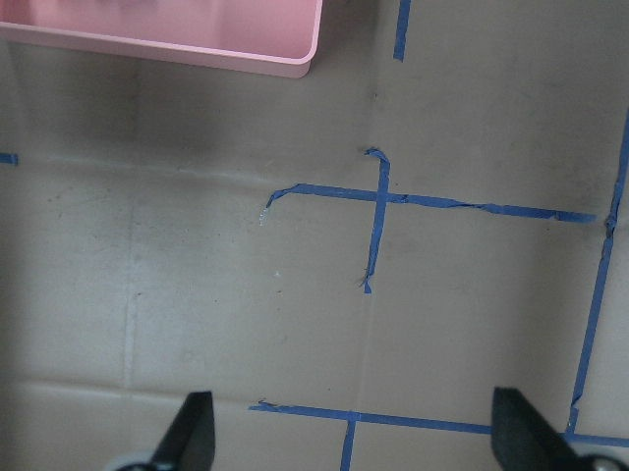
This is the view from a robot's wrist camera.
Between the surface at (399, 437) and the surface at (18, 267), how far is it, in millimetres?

roughly 446 millimetres

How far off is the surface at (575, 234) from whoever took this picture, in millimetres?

roughly 469 millimetres

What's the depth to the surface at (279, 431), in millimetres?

roughly 501 millimetres

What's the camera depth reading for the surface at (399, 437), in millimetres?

roughly 501 millimetres

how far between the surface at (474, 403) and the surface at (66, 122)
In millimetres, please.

roughly 517 millimetres

